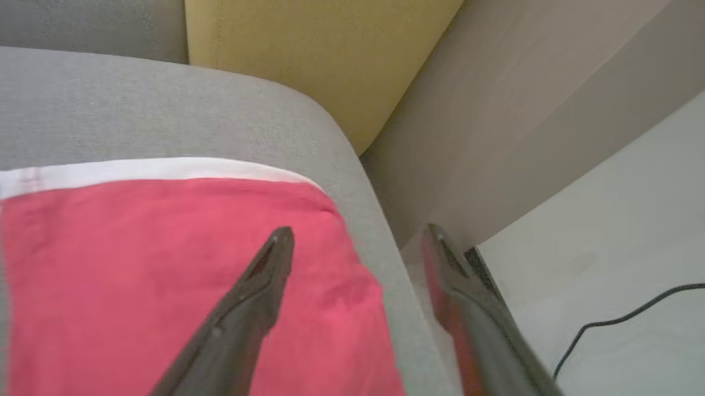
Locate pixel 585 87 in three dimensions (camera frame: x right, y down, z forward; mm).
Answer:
(235, -112, 324)

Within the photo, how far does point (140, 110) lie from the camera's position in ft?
0.79

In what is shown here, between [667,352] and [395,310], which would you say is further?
[667,352]

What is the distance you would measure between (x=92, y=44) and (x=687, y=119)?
29.98 inches

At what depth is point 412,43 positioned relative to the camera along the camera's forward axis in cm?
41.2

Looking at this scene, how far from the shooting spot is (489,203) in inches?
19.70

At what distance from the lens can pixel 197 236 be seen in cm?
18.5

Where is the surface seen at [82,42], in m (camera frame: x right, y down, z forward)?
(-0.298, -0.172, 0.350)

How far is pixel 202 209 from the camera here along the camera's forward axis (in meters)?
0.20

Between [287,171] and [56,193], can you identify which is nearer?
[56,193]

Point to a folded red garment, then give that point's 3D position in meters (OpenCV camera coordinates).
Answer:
(128, 275), at (-0.114, 0.039, 0.161)

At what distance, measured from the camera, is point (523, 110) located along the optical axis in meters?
0.39

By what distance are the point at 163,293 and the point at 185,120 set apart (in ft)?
0.47

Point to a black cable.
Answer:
(654,301)

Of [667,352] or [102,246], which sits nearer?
[102,246]

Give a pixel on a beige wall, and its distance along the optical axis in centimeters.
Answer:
[523,79], 38.3 centimeters

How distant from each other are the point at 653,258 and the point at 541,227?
18.0cm

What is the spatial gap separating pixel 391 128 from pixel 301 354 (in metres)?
0.48

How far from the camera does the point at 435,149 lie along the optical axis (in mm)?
513

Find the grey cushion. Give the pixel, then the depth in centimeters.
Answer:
(96, 105), 22.6 centimeters

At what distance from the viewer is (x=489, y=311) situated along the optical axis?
72 mm
